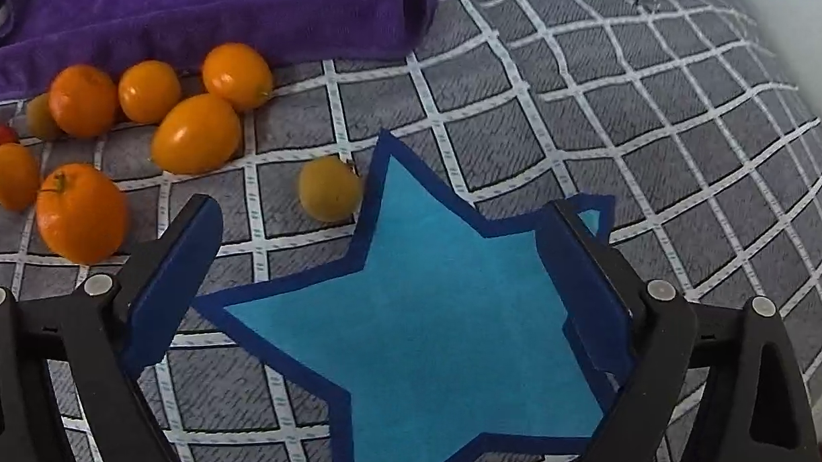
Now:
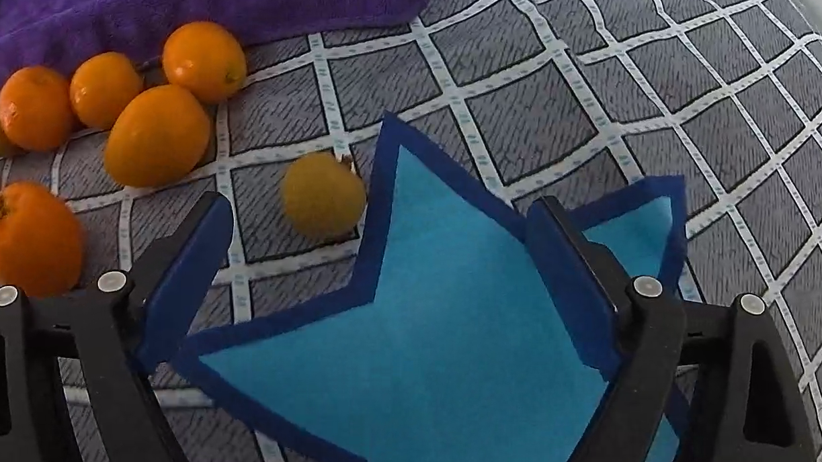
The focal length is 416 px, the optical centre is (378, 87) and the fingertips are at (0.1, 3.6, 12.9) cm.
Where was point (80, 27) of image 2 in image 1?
[128, 36]
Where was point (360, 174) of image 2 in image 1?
[359, 175]
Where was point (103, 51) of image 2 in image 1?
[148, 59]
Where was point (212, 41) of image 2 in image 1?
[247, 62]
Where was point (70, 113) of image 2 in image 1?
[116, 108]
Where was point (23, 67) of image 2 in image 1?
[73, 65]
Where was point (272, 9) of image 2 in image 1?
[295, 37]
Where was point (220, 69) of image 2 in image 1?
[253, 86]
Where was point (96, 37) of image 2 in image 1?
[143, 46]
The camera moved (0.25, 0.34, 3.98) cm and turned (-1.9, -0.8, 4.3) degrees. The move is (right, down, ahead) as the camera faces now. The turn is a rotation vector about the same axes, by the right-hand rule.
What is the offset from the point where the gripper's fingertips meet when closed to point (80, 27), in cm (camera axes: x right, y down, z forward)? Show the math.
Same point in image 1: (128, 36)
Lens distortion: too large to triangulate
Depth: about 14.7 cm
Right of the camera: about -13.1 cm
Down from the camera: about -2.7 cm
From the fingertips = (right, down, depth) - fingertips = (-13.1, -2.7, 14.7) - (0.1, 3.6, 12.9) = (-13.2, -6.3, 1.8) cm
Between the fingers? no
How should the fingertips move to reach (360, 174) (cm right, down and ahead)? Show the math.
Same point in image 1: (359, 175)
Lens distortion: small
Without the rotation = (359, 175) rotated by (1.9, 0.8, -4.3) degrees = (371, 162)
Shift in y = 162 - 174 = -12 px
Pixels from centre = 162 - 87 = 75 px
Depth = (focal length * move down - pixels from centre * move ahead) / shift = (416 * 0.34 - 75 * 3.98) / (-12) = (141.44 - 298.5) / (-12) = -157.06 / (-12) = 13.1 cm
Right of the camera = (x - centre x) * depth / focal length = (360 - 378) * 13.1 / 416 = -0.6 cm
Down from the camera = (y - centre y) * depth / focal length = (174 - 87) * 13.1 / 416 = 2.7 cm
From the fingertips = (right, down, depth) - fingertips = (-0.6, 2.7, 13.1) - (0.1, 3.6, 12.9) = (-0.7, -0.9, 0.2) cm
Between the fingers? yes
